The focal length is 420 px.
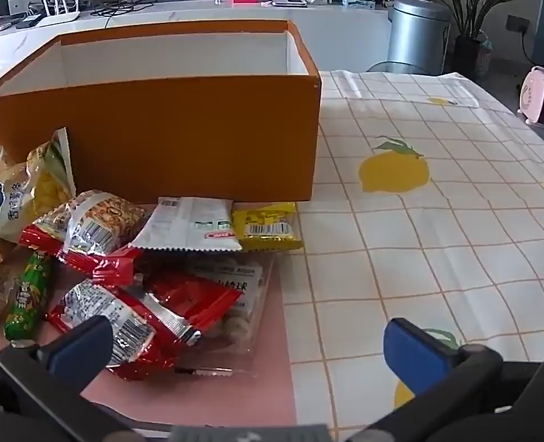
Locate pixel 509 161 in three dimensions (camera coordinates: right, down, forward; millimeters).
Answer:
(292, -73, 455)

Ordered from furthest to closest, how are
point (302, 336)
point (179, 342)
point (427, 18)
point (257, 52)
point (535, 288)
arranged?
1. point (427, 18)
2. point (257, 52)
3. point (535, 288)
4. point (302, 336)
5. point (179, 342)

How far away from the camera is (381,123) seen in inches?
20.02

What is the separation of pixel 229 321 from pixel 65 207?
13.8cm

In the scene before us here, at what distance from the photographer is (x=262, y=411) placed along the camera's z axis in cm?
21.9

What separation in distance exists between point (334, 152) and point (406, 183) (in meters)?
0.088

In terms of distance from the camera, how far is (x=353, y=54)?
69.51 inches

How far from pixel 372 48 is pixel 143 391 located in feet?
6.045

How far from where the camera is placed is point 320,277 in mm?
305

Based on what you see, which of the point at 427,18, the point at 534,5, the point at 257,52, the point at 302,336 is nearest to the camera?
the point at 302,336

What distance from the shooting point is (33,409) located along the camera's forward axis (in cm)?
6.6

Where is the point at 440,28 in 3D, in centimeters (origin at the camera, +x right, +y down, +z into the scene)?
(69.3, -77.8, 149.0)

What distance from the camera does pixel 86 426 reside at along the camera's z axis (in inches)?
2.33

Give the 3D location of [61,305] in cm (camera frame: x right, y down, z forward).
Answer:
(-14.3, 5.8, 25.9)

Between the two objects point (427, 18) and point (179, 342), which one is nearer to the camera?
point (179, 342)

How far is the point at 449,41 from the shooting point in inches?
72.30

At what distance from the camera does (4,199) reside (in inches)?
10.76

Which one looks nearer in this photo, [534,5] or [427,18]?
[427,18]

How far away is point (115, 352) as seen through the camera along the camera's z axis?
0.210 meters

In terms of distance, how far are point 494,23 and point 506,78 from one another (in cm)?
32.1

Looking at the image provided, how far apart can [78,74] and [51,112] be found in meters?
0.222

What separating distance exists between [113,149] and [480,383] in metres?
0.318

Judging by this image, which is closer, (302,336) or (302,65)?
(302,336)
